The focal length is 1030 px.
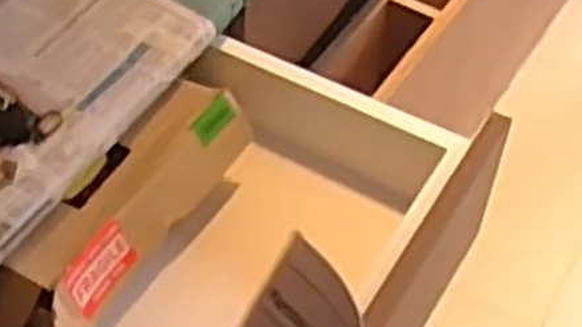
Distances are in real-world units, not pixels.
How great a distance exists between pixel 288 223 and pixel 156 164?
0.152m

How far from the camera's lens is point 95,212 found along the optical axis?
87.9 cm

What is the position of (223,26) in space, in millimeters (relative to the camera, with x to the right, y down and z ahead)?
(-65, -132, 984)

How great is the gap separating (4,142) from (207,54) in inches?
8.92

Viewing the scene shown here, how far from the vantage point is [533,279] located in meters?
1.733

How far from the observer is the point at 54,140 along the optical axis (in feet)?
2.817

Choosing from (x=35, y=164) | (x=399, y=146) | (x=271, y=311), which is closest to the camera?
(x=271, y=311)

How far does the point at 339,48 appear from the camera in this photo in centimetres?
144.8

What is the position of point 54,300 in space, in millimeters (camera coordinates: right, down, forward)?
(-187, 108, 805)

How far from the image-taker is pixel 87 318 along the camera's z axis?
85.1 cm

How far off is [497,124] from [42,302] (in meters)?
0.433

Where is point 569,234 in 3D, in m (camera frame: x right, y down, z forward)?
(0.472, 0.120, 1.798)

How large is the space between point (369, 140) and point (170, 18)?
0.723 ft

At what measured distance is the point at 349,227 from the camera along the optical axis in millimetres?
969

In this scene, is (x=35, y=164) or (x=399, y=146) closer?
(x=35, y=164)

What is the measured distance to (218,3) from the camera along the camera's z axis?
985 mm

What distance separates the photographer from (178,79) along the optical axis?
958 millimetres

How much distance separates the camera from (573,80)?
6.647 ft

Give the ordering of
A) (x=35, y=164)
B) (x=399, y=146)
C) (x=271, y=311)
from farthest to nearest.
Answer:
(x=399, y=146) > (x=35, y=164) > (x=271, y=311)

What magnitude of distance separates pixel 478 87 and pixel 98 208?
98.2 centimetres

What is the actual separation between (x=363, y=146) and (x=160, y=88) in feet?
0.653

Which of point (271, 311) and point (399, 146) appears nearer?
point (271, 311)
